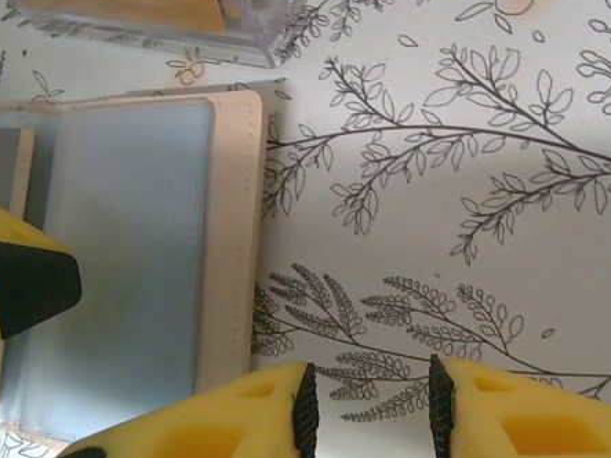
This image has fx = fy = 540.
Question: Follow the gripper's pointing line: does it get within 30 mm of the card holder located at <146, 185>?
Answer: No.

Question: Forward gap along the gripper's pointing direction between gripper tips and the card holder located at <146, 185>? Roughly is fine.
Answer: 3 in.

